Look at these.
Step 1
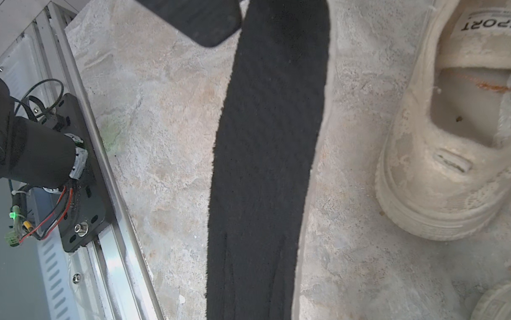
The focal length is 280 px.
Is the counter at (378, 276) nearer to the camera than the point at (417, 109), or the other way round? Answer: point at (417, 109)
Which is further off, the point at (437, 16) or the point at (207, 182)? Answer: point at (207, 182)
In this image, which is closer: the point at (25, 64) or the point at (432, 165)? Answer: point at (432, 165)
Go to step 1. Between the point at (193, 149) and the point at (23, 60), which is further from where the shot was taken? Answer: point at (23, 60)
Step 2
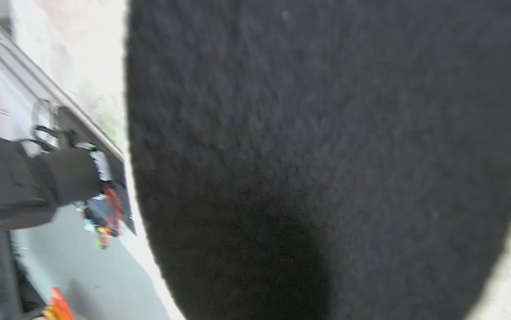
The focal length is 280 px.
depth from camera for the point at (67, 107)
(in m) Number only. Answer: 0.446
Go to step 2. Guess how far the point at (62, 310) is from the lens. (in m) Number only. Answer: 0.574
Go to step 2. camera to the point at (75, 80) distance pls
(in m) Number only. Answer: 0.417
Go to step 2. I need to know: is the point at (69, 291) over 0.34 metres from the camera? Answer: Yes
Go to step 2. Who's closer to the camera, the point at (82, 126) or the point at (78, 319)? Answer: point at (82, 126)
